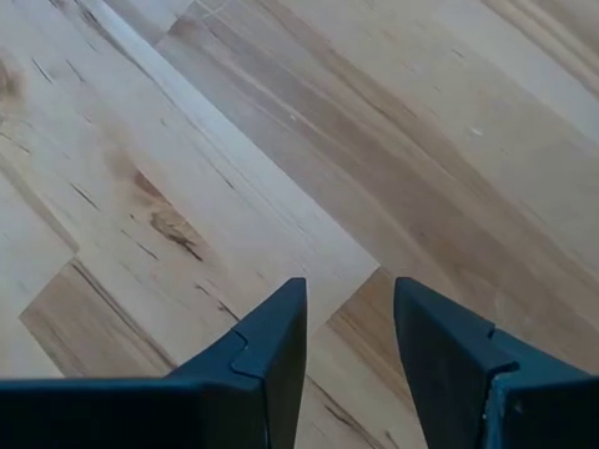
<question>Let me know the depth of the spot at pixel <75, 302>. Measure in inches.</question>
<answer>7.3</answer>
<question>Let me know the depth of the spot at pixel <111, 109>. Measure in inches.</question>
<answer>7.6</answer>
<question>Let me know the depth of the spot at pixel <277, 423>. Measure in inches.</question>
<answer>2.6</answer>
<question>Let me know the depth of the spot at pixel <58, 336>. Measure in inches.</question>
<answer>7.3</answer>
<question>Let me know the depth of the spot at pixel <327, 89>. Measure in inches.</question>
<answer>6.8</answer>
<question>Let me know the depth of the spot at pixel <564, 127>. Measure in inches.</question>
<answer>5.9</answer>
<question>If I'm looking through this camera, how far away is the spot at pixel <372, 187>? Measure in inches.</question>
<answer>6.4</answer>
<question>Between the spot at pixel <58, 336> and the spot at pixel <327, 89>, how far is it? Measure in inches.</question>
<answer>6.4</answer>
